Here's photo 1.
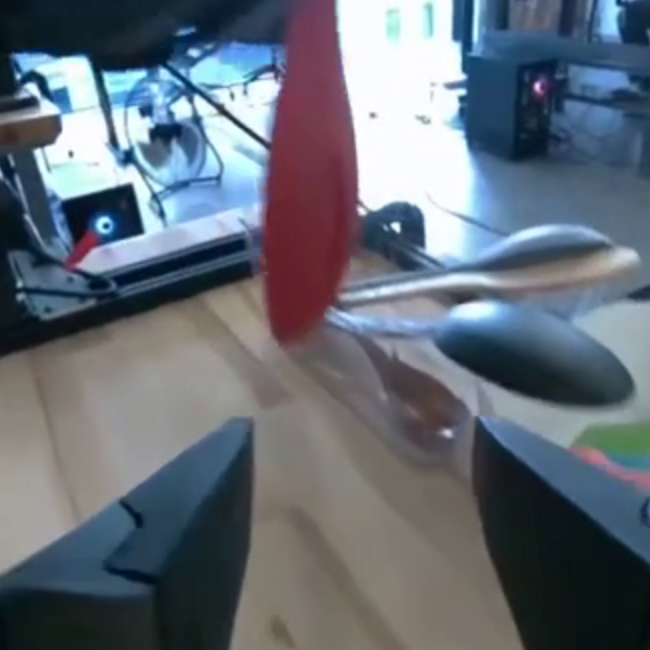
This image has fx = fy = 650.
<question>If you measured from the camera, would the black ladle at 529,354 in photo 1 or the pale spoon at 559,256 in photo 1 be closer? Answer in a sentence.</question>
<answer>The black ladle at 529,354 in photo 1 and the pale spoon at 559,256 in photo 1 differ in depth, and the closer of them is the black ladle.</answer>
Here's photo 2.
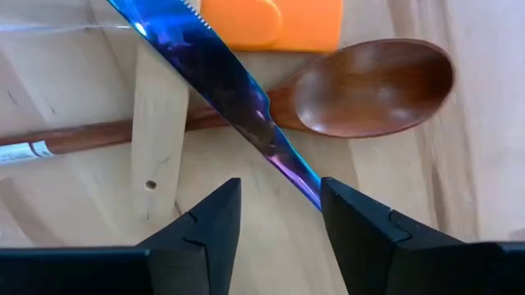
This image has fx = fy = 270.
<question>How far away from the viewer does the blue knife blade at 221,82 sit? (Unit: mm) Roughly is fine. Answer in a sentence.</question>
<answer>The blue knife blade at 221,82 has a depth from the camera of 109 millimetres.</answer>
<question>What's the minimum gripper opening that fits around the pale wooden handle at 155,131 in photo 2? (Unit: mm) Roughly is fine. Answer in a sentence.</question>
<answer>A gripper closing on the pale wooden handle at 155,131 in photo 2 needs an opening of about 24 millimetres.</answer>
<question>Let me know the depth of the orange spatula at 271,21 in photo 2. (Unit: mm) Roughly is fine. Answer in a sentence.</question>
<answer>Measured from the camera, the orange spatula at 271,21 in photo 2 is 107 millimetres away.</answer>
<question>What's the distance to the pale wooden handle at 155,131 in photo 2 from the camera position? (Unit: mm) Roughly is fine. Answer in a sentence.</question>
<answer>The pale wooden handle at 155,131 in photo 2 has a depth from the camera of 122 millimetres.</answer>
